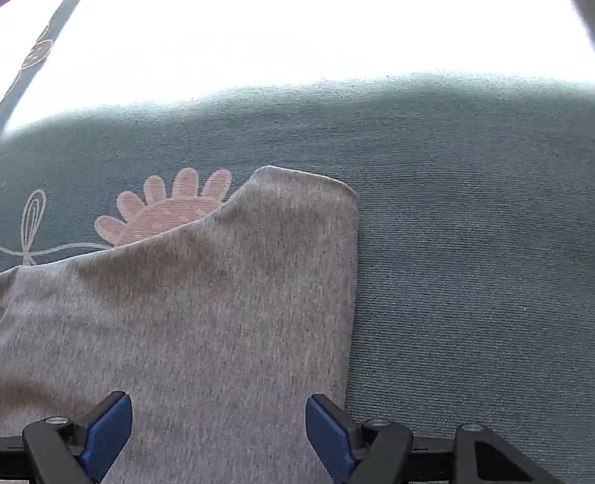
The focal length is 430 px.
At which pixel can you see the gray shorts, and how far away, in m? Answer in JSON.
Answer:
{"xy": [189, 333], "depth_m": 0.224}

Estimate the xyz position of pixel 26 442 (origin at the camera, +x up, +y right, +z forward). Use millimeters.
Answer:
(-42, -57, 70)

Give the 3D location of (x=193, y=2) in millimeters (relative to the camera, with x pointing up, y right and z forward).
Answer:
(261, -99, 401)

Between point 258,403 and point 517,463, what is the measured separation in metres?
0.147

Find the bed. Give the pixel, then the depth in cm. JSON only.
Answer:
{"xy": [495, 229], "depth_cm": 22.4}

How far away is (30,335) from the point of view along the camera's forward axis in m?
0.226

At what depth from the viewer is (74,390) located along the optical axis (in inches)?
8.24

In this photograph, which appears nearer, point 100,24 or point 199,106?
point 199,106

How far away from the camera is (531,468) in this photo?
71 millimetres

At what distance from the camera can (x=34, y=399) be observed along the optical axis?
0.212 metres

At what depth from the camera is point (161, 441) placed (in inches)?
7.78

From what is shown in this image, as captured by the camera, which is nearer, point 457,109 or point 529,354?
point 529,354

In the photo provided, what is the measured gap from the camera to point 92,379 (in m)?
0.213

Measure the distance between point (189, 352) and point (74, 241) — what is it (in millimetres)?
150

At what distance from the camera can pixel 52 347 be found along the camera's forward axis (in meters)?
0.221

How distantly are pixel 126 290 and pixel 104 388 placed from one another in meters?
0.060

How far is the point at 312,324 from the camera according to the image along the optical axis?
21.0cm

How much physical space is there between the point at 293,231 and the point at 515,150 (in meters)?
0.151

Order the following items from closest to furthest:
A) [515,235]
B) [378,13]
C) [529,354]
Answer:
[529,354], [515,235], [378,13]
